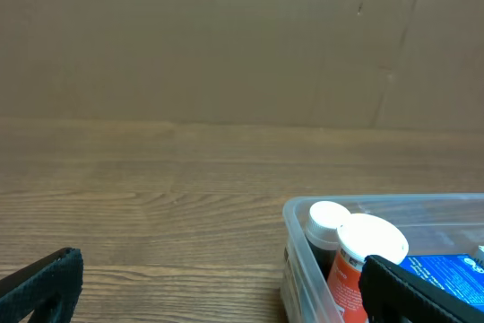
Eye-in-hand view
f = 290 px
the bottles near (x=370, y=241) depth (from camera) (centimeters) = 15
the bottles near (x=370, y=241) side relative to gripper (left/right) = right
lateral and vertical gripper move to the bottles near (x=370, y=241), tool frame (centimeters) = right by 8, down by 3
